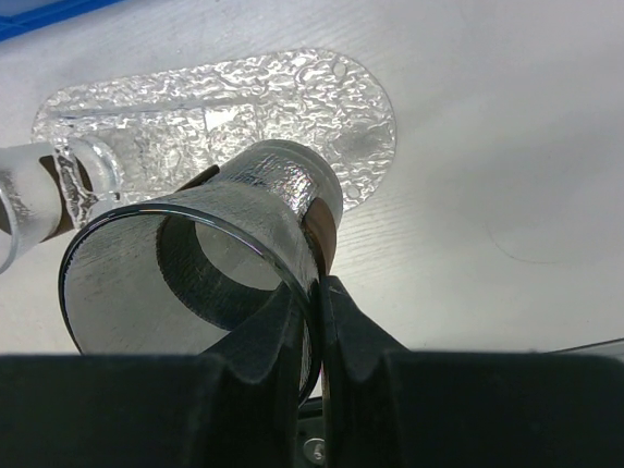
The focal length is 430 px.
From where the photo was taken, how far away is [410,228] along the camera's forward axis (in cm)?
30.7

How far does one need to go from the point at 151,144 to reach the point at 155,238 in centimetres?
19.4

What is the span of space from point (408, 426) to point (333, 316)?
7.1 cm

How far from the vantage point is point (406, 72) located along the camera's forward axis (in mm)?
273

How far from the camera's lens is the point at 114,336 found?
146mm

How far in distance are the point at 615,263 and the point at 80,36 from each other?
1.352 ft

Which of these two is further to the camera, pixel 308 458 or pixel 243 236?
pixel 308 458

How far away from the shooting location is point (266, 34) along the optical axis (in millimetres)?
285

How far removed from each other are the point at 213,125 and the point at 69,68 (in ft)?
0.402

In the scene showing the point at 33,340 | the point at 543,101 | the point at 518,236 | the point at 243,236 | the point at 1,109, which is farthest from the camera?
the point at 33,340

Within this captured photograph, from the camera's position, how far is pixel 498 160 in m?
0.279

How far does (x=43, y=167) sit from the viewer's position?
27.4 cm

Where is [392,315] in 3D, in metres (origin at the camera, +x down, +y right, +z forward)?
(0.063, 0.063, 0.333)

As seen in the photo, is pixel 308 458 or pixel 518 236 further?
pixel 308 458

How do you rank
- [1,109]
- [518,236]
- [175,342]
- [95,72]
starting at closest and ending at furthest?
[175,342] → [518,236] → [95,72] → [1,109]

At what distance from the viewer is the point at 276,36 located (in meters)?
0.284

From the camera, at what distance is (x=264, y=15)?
0.923 feet

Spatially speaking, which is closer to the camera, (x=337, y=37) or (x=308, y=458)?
(x=337, y=37)

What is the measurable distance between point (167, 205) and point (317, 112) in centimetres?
19.9

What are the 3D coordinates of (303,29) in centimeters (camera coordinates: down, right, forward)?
(-13.4, -0.6, 27.9)

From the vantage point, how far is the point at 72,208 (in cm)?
29.2

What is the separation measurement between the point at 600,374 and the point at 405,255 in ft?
0.939

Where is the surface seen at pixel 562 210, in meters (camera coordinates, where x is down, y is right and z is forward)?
(-0.016, 0.167, 0.280)
